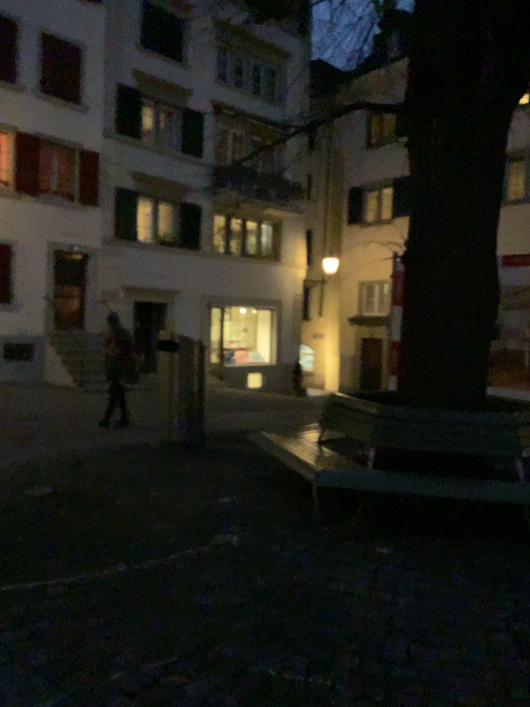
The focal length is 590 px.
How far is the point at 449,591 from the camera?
9.00 feet

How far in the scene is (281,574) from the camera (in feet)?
9.47

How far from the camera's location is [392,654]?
86.4 inches

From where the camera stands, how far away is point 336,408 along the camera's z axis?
14.3 feet

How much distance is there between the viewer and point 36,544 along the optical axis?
313cm

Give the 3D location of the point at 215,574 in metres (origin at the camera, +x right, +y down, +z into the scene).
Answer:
(-0.23, 1.10, 2.87)

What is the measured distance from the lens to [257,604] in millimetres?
2559

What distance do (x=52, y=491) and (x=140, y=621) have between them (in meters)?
2.01

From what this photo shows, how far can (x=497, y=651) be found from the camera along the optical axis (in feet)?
7.40

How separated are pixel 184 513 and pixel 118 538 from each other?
0.55m

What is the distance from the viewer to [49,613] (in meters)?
2.37

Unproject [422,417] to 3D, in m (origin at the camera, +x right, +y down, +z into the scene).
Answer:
(1.01, 0.45, 3.79)

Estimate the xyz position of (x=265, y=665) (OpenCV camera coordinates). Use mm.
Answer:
(4, 1124, 2086)

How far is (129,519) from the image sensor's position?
3613mm
